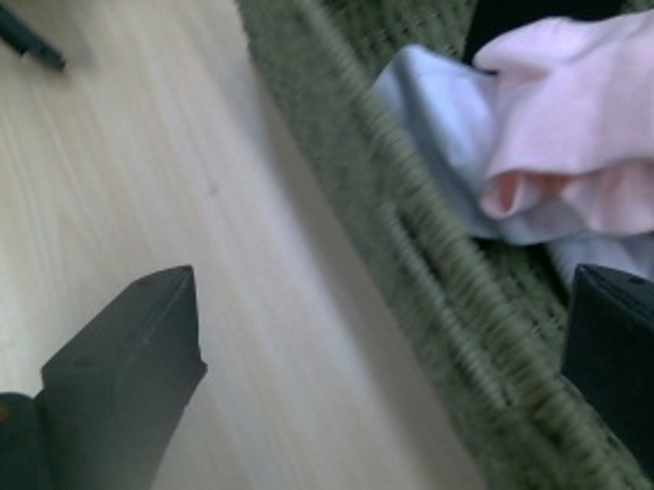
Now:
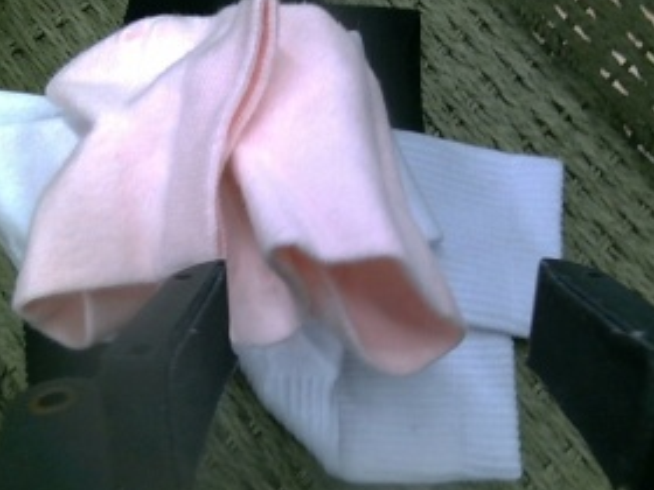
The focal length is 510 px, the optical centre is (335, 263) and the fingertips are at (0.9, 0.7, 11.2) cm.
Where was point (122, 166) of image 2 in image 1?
[569, 99]
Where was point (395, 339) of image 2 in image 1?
out of view
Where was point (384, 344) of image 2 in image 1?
out of view
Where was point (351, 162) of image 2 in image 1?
out of view
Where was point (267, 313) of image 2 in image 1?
[639, 212]
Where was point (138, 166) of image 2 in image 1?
[578, 101]
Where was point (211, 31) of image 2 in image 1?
[609, 30]
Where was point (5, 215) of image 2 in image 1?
[450, 129]
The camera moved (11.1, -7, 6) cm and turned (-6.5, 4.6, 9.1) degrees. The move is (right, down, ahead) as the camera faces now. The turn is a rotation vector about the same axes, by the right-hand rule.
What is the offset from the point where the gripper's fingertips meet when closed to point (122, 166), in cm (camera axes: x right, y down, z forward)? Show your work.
In image 1: (569, 99)
Lens distortion: small
With the camera's turn undone = (569, 99) rotated by (6.5, -4.6, -9.1) degrees = (497, 6)
Parallax in x = 497 - 122 = 375 px
Pixels from centre = 497 - 335 = 162 px
Depth = (focal length × move right - pixels from centre × move ahead) / parallax = (510 × 11.1 - 162 × 6) / 375 = (5661 - 972) / 375 = 4689 / 375 = 12.5 cm
Right of the camera = (x - centre x) × depth / focal length = (122 - 335) × 12.5 / 510 = -5.2 cm
Down from the camera = (y - centre y) × depth / focal length = (166 - 263) × 12.5 / 510 = -2.4 cm
Offset = (right, down, depth) - fingertips = (-5.2, -2.4, 12.5) - (0.9, 0.7, 11.2) = (-6.1, -3.1, 1.3) cm
If I closed now, would that point be between the fingertips? no
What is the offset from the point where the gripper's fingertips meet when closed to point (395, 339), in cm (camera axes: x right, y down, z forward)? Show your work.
In image 1: out of view, so can't triangulate
Estimated depth ≈ 12.1 cm
Right of the camera = (x - centre x) × depth / focal length = (395 - 335) × 12.1 / 510 = 1.4 cm
Down from the camera = (y - centre y) × depth / focal length = (339 - 263) × 12.1 / 510 = 1.8 cm
Offset = (right, down, depth) - fingertips = (1.4, 1.8, 12.1) - (0.9, 0.7, 11.2) = (0.5, 1.1, 0.9) cm
If I closed now, would that point be between the fingertips? maybe
